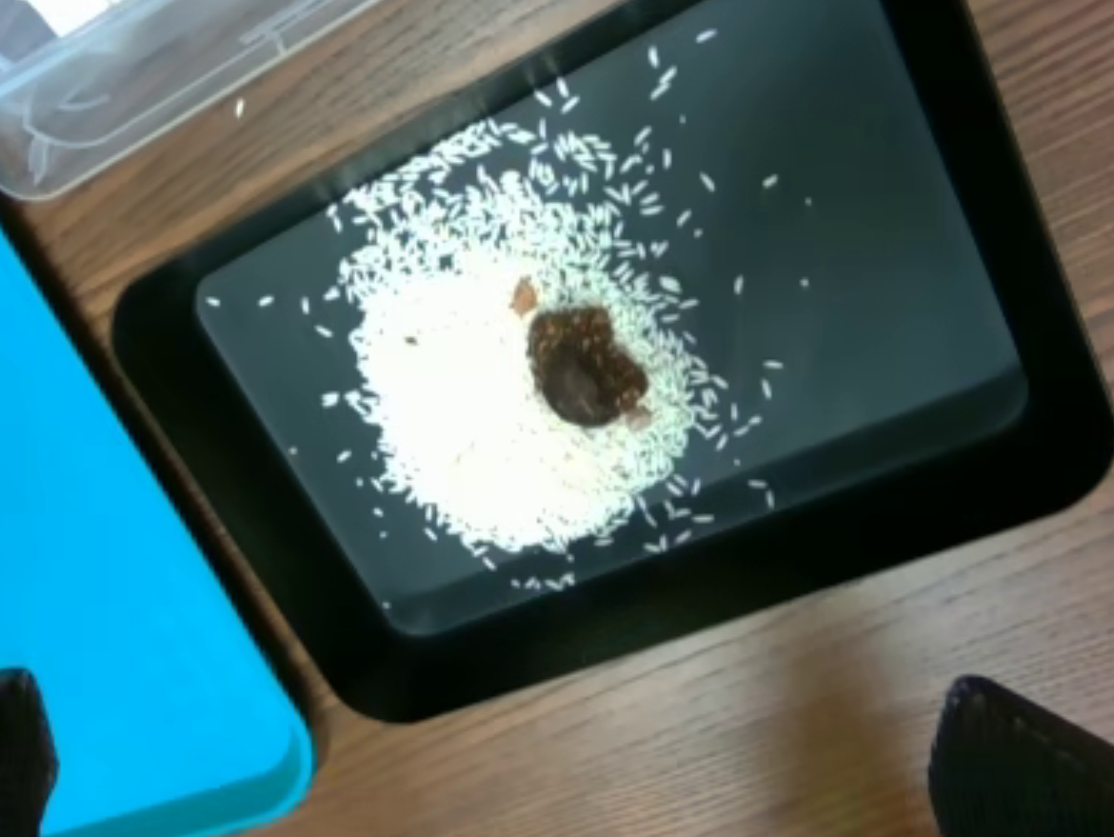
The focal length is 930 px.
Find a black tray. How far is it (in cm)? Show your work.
Location: (924, 189)
Edges: (201, 481), (1023, 169)
Span in the image = √((1023 - 201)² + (481 - 169)²) = 879 px
True span ≈ 28.5 cm
Distance = focal length × true span / span in the image = 930 × 28.5 / 879 = 30.2 cm
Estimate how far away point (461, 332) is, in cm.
32.2
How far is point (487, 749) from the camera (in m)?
0.392
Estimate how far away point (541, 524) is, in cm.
34.4
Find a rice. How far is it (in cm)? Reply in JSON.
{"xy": [495, 418], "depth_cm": 33.2}
